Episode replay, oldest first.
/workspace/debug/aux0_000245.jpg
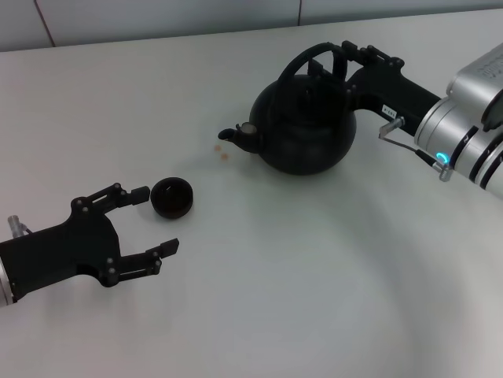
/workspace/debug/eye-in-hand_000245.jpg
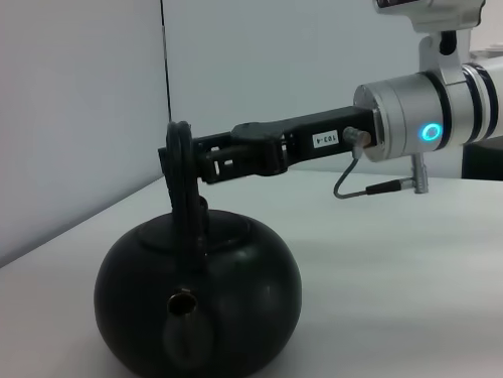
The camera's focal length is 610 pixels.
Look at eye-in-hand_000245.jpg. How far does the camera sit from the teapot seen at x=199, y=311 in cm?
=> 35.1
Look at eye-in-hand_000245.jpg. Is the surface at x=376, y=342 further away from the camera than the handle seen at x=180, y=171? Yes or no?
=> Yes
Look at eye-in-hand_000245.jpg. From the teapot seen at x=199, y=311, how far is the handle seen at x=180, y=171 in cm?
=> 8.3
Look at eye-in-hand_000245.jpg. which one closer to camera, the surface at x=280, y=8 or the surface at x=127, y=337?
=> surface at x=127, y=337
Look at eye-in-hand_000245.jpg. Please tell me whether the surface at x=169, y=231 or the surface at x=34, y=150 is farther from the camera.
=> surface at x=34, y=150
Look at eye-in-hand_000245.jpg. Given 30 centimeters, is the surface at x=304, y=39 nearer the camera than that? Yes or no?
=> No
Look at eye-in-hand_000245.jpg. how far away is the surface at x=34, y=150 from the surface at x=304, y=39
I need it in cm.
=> 37.9
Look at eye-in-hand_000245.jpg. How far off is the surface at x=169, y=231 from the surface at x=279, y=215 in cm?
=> 30.6
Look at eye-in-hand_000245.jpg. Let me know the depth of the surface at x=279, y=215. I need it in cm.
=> 68.4
